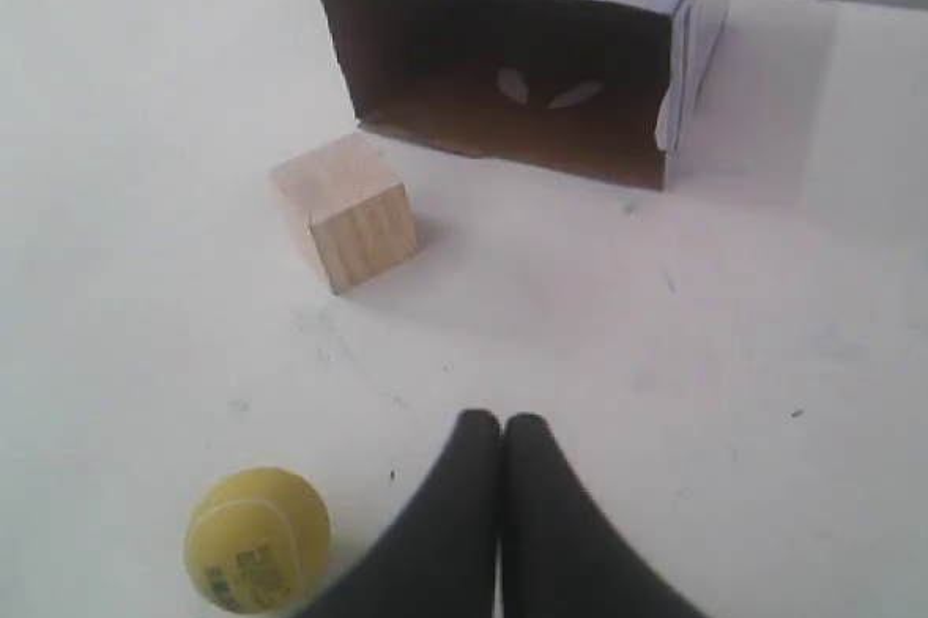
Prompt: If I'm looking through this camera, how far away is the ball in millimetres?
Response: About 309 mm

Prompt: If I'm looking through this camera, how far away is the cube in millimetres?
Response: About 428 mm

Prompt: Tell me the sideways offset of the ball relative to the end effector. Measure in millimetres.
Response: Left 95 mm

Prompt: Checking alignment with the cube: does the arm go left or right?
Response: Left

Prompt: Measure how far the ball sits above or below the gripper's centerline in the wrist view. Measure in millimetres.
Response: Down 138 mm

